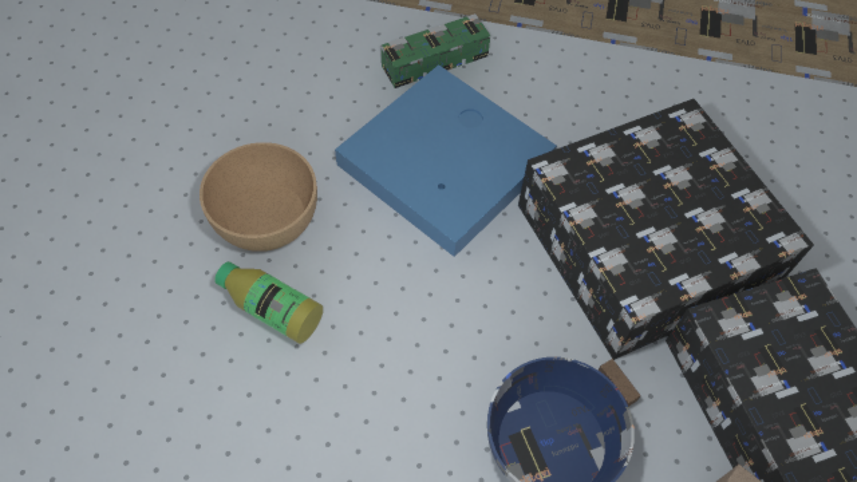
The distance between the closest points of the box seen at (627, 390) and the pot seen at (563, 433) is 2.6 cm.
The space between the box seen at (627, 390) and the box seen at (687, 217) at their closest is 0.7 cm.
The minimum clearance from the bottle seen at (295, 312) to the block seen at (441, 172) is 16.2 cm.
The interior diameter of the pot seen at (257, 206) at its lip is 13.0 cm.
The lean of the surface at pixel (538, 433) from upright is 90 deg.
